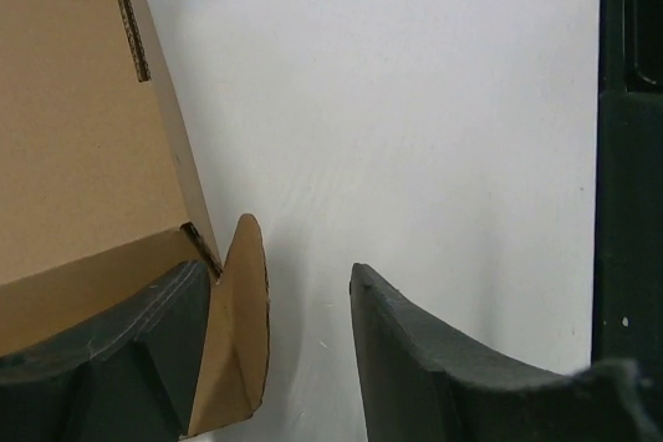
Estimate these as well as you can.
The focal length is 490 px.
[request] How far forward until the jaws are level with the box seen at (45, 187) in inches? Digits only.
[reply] 1.0
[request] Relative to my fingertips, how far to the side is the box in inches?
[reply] left 3.1
